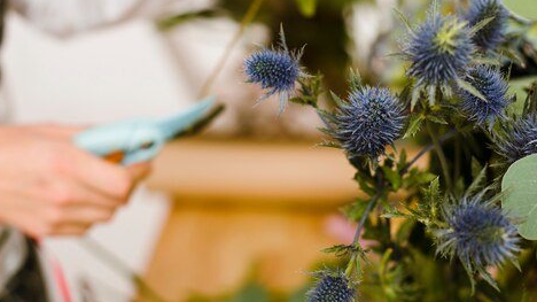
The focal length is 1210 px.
Prompt: Please, the length of the blue thistle flower at column 437, row 54?
1) 10.4 centimetres 2) 6.8 centimetres 3) 4.5 centimetres
Response: 3

Prompt: Which one's further back, the blue thistle flower at column 437, row 54 or the pruning shears?
1) the blue thistle flower 2) the pruning shears
Response: 2

